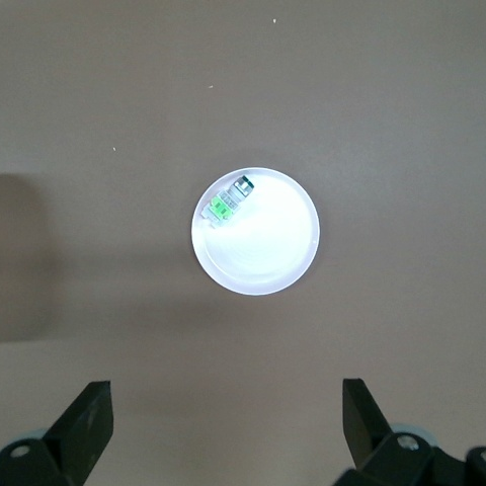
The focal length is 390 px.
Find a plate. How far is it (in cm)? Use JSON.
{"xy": [263, 250], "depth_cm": 58.2}
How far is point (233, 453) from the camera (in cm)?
62.1
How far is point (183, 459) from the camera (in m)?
0.623
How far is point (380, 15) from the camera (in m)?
0.549
